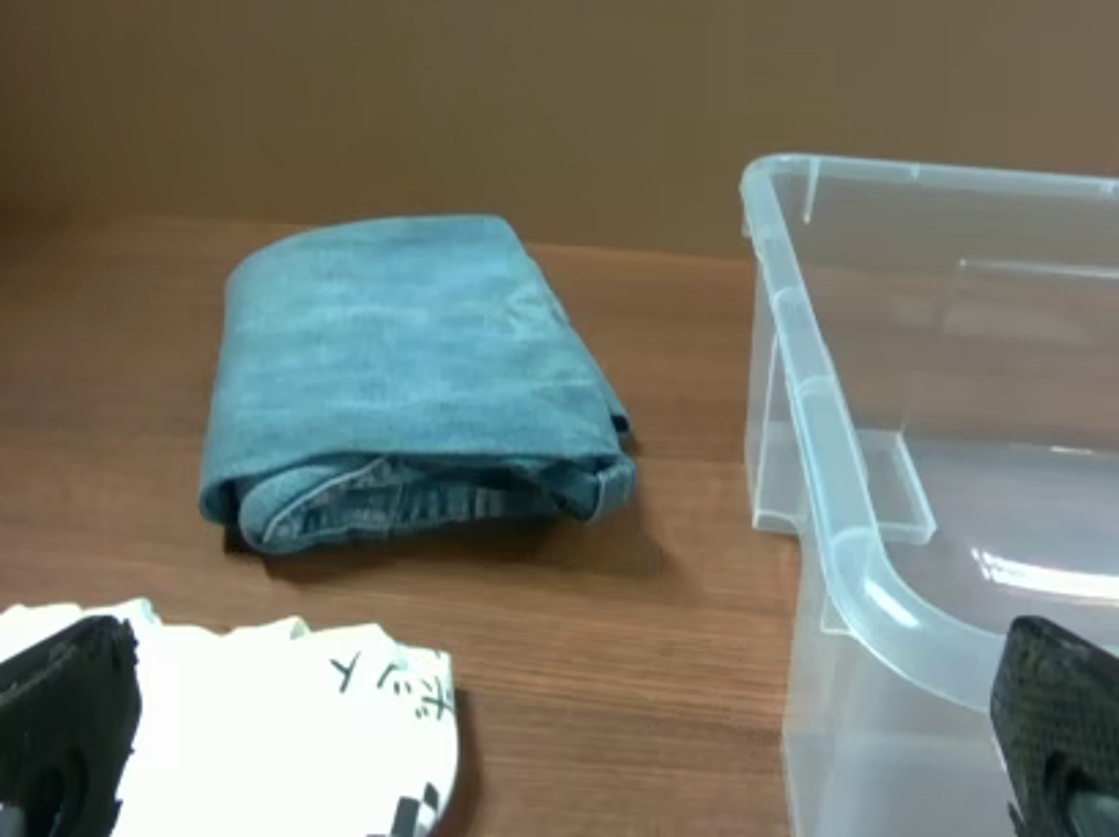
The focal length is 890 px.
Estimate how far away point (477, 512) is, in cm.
35.2
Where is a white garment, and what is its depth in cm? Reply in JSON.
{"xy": [294, 739], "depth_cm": 24.3}
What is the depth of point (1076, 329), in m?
0.395
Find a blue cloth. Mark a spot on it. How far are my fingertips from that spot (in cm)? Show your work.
Where the fingertips would meet: pixel (566, 661), depth ≈ 9.5 cm
Blue cloth: pixel (417, 408), depth ≈ 35.3 cm
Forward = object depth - fingertip depth = 35.3 - 9.5 = 25.8 cm
Right of the fingertips ≈ -6.2 cm
Down from the fingertips ≈ -0.9 cm
Straight-line distance = sqrt(forward^2 + right^2 + down^2) = sqrt(25.8^2 + (-6.2)^2 + (-0.9)^2) = 26.5 cm
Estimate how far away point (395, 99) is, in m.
0.584
